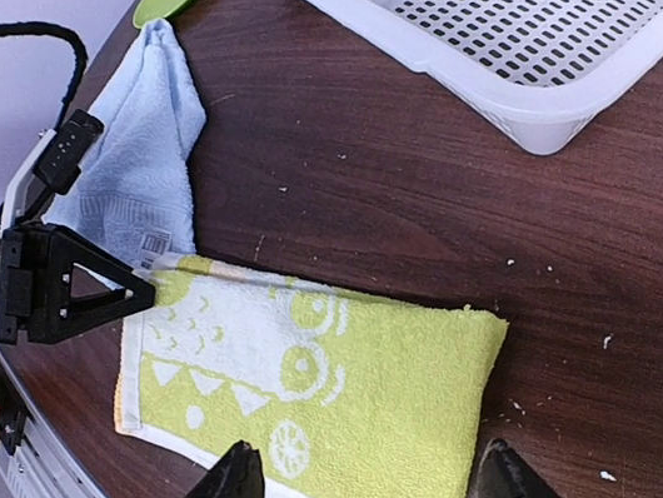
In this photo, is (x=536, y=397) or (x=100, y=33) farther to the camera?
(x=100, y=33)

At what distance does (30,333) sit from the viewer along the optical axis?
20.6cm

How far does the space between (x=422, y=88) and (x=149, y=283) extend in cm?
22.5

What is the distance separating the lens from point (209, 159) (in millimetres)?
338

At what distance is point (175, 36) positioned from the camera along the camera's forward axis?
0.449m

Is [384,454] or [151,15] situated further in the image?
[151,15]

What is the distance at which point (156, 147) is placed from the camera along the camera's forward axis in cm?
33.0

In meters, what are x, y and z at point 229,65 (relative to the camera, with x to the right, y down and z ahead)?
(-0.100, -0.174, 0.373)

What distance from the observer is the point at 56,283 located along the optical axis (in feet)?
0.701

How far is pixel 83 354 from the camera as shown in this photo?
34.3 centimetres

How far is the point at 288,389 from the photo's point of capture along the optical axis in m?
0.229

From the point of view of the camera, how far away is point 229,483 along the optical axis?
7.7 centimetres

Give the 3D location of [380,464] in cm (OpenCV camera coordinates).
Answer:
(2.4, 11.0, 19.6)

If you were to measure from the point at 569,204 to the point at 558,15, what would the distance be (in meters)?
0.144

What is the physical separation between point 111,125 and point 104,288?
0.155 metres

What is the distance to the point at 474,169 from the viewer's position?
0.775 ft

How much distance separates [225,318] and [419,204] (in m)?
0.136

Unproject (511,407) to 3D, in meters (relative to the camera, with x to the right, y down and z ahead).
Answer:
(0.088, 0.080, 0.188)

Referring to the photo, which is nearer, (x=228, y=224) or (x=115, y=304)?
(x=115, y=304)

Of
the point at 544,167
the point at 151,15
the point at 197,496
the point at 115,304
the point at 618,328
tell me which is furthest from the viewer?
the point at 151,15

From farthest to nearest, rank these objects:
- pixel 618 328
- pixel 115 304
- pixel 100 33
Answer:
pixel 100 33, pixel 115 304, pixel 618 328

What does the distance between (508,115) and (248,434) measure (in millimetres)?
213

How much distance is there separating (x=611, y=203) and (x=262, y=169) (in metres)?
0.235
